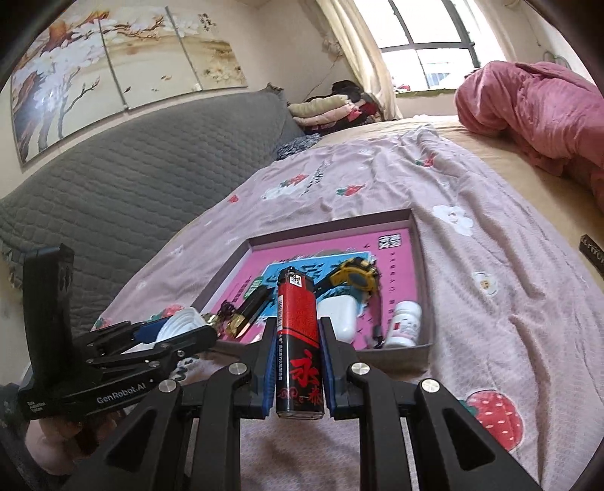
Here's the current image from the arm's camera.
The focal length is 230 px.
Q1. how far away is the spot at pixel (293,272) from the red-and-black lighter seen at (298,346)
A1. about 4.5 cm

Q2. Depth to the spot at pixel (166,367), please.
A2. about 11.9 cm

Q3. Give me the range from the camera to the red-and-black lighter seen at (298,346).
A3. about 10.0 cm

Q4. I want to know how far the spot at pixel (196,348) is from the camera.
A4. about 15.4 cm

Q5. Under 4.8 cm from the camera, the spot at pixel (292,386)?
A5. no

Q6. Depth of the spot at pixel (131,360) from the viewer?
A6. about 11.2 cm

